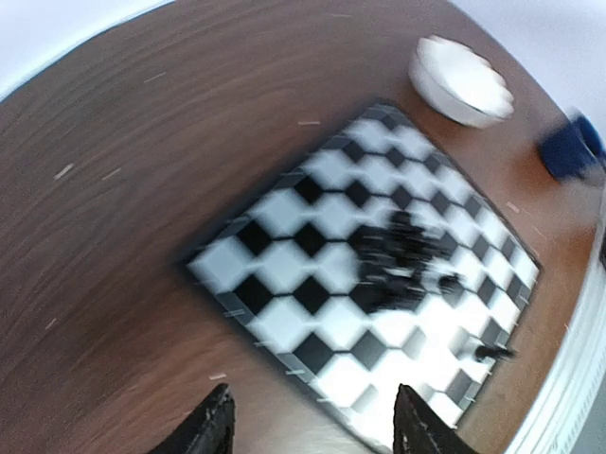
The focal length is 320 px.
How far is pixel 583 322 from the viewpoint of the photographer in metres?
0.333

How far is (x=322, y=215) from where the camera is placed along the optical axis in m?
0.265

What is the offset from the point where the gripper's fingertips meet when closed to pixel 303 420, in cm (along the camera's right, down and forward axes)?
(-0.7, 9.5, 13.4)

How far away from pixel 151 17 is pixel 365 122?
31.5 cm

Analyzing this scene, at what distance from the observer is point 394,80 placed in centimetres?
36.3

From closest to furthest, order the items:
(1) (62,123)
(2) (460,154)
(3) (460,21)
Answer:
(1) (62,123), (2) (460,154), (3) (460,21)

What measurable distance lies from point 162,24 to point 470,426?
1.907 feet

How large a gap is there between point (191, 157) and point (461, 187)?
0.274 m

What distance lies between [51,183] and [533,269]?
0.519 meters

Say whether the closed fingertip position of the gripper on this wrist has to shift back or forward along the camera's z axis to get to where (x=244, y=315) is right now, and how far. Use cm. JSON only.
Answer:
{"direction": "forward", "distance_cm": 13.5}

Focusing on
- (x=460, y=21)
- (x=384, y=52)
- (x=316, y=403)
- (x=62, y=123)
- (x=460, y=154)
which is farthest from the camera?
(x=460, y=21)

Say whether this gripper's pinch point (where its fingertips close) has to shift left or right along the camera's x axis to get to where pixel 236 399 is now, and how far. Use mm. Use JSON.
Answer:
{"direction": "left", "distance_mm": 59}

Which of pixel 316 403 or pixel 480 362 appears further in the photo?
pixel 480 362

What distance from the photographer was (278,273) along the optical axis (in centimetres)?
24.3

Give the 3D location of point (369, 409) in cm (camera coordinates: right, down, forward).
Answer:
(4.6, 13.8, 22.6)

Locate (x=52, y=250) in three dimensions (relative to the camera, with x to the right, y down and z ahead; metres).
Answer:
(-0.226, 0.012, 0.216)

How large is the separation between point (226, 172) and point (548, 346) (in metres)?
0.419

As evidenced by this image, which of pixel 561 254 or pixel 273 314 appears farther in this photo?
pixel 561 254

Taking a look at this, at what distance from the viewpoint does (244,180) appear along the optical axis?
277 mm

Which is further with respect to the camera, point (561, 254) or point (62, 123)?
point (561, 254)

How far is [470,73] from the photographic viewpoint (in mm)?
387

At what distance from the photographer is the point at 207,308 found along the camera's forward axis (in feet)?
0.779

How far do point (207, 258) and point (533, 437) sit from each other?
41.0 cm

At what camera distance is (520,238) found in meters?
0.317

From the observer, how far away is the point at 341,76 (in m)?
0.344

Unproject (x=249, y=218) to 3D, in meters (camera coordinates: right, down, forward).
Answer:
(-0.049, -0.015, 0.250)

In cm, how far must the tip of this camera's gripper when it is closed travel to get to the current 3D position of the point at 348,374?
15.1
